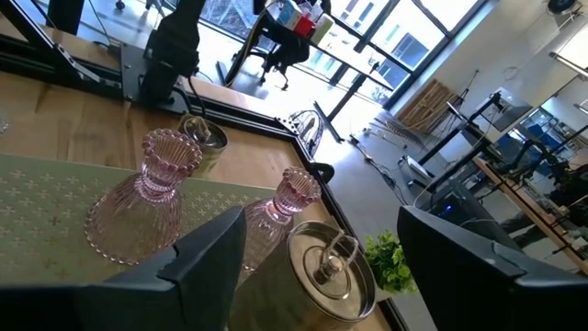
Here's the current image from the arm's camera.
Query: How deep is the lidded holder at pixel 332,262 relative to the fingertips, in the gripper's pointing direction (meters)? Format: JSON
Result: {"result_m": 0.074}
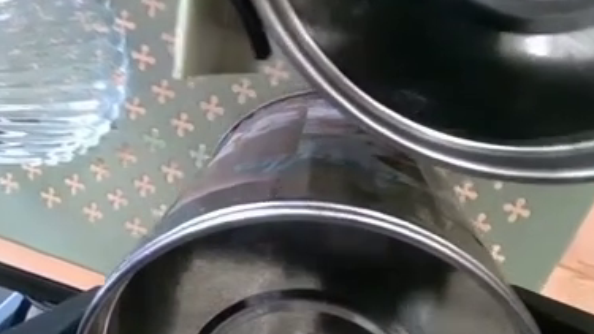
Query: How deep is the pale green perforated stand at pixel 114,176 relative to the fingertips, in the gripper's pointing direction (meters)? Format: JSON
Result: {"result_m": 0.071}
